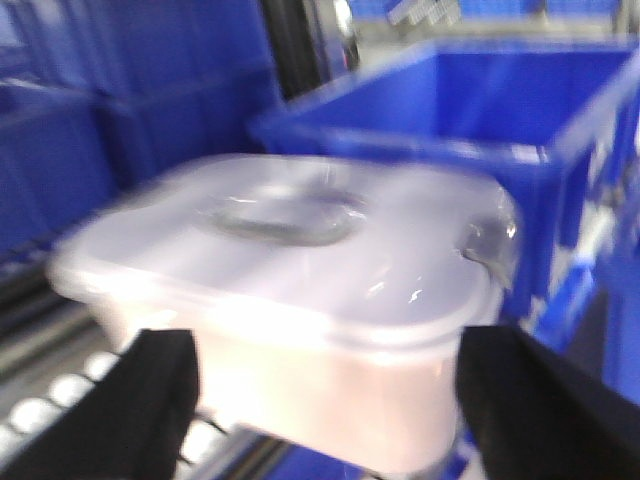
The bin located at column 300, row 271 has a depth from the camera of 11.7 inches.
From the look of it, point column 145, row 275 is 12.5 inches from the camera.
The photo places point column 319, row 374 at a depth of 11.2 inches.
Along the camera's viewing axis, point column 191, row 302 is 11.6 inches out.
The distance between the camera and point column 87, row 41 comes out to 25.6 inches.
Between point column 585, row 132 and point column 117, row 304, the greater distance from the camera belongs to point column 585, row 132.
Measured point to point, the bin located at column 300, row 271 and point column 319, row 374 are 2.4 inches apart.
